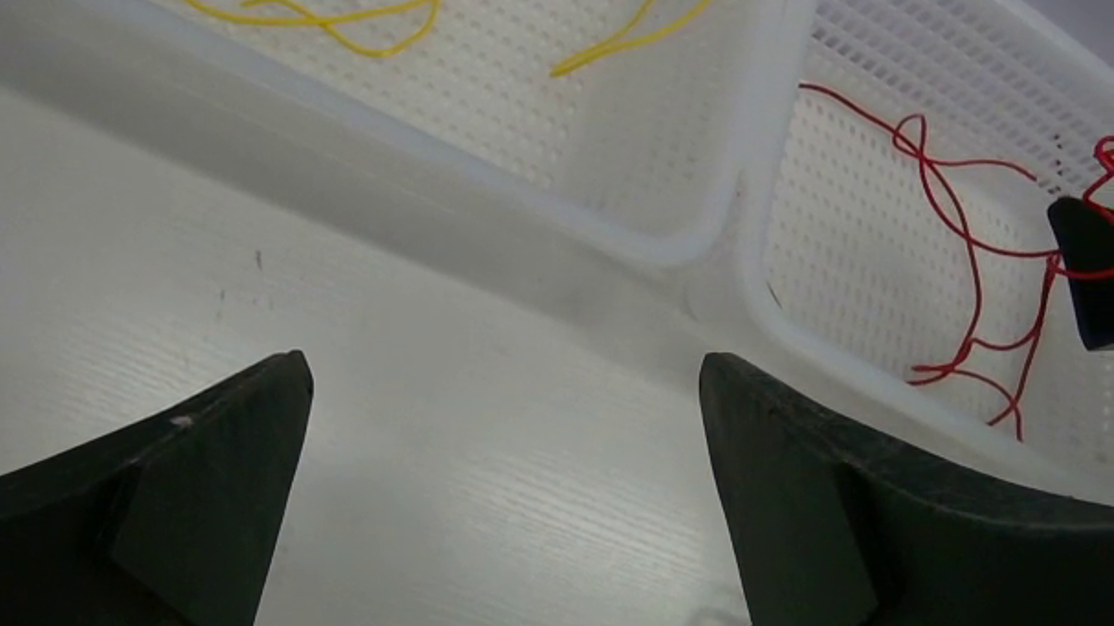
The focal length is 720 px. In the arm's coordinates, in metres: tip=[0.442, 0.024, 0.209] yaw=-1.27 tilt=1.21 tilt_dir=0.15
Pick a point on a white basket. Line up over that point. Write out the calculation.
White basket: pixel (613, 149)
Spot straight below the gripper: (357, 440)
Offset right in the image ≈ 0.114 m
Offset up in the image ≈ 0.147 m
Image right, in the arm's axes = (cos(yaw), sin(yaw)) = (cos(-1.27), sin(-1.27)) = (0.296, -0.955)
Image up, in the arm's axes = (-sin(yaw), cos(yaw)) = (0.955, 0.296)
Move = offset right · image right + offset up · image up = 0.114 · (0.296, -0.955) + 0.147 · (0.955, 0.296) = (0.174, -0.065) m
Target = tip + move = (0.442, 0.024) + (0.174, -0.065) = (0.616, -0.041) m
Length of the move = √(0.174² + (-0.065)²) = 0.186 m
Lined up before moving (within 0.02 m)? 0.186 ≥ 0.02, so no
